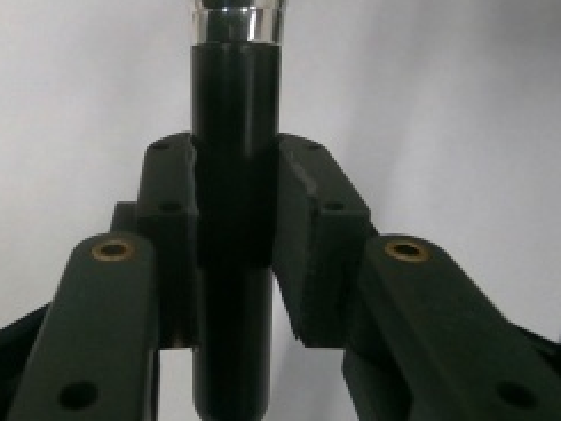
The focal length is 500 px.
<question>Need depth of point (394, 46) from the camera. Answer in cm. Round it.</question>
<answer>24 centimeters</answer>
<question>Estimate the true distance between point (431, 5) and point (394, 46). Answer in cm. Round it.</question>
<answer>4 centimeters</answer>
<question>Please tell me the depth of point (520, 289) as seen from the camera. Answer in cm. Round it.</question>
<answer>18 centimeters</answer>
<question>If you measured straight from point (67, 300) to point (250, 289) with a ruler, what would you get, in cm? Round it.</question>
<answer>5 centimeters</answer>
